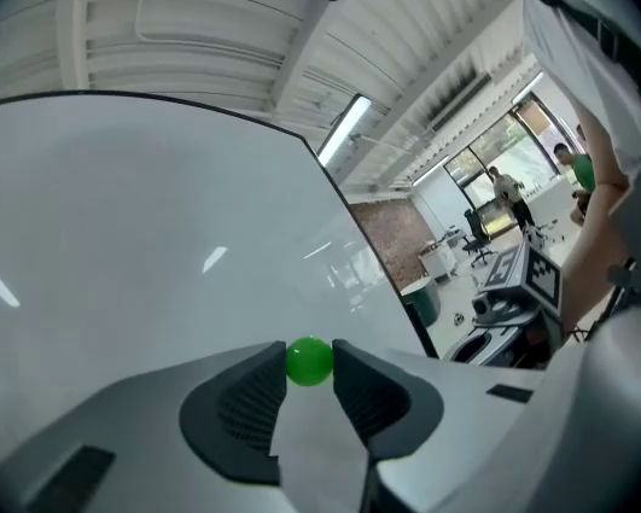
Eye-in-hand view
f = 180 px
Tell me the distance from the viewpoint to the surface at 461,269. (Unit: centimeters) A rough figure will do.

424 centimeters

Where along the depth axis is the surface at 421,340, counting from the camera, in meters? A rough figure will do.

0.44 meters

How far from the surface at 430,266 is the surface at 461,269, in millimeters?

875 millimeters

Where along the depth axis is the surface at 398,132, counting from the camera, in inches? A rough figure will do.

116 inches

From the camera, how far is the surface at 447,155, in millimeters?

4711 millimeters

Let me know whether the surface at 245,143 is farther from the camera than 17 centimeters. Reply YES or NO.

YES

